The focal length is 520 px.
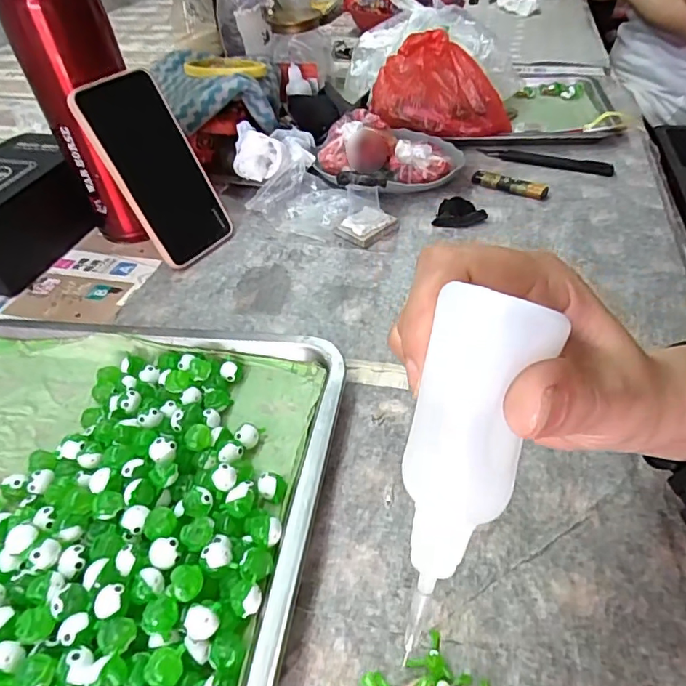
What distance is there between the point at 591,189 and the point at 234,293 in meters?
0.37

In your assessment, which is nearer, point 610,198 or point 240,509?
point 240,509

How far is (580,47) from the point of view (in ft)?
3.02

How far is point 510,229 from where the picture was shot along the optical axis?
476mm

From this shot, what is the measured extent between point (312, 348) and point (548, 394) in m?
0.27

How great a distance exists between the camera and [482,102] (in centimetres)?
56.4

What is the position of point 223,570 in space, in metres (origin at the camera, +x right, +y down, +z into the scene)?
(-0.058, 0.111, 0.267)

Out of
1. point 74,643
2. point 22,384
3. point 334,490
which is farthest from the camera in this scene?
point 22,384

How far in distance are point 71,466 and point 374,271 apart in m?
0.27

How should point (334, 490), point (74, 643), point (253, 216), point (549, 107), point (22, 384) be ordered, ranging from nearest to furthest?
point (74, 643)
point (334, 490)
point (22, 384)
point (253, 216)
point (549, 107)

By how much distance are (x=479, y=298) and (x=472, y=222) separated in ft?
1.25

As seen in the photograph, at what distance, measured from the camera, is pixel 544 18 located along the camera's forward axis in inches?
39.95

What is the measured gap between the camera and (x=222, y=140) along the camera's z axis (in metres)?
0.56

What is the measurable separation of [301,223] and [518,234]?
0.693 feet

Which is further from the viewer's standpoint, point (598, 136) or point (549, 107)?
point (549, 107)

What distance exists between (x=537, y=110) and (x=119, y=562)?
0.69 m

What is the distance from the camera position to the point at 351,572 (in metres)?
0.28

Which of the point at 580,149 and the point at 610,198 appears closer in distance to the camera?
the point at 610,198

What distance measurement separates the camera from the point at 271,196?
0.52m

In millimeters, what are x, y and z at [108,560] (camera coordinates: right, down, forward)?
(-114, 106, 271)

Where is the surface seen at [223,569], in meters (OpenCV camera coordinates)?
(-0.058, 0.110, 0.267)

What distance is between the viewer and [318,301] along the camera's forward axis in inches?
17.08

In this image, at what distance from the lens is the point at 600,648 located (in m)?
0.24
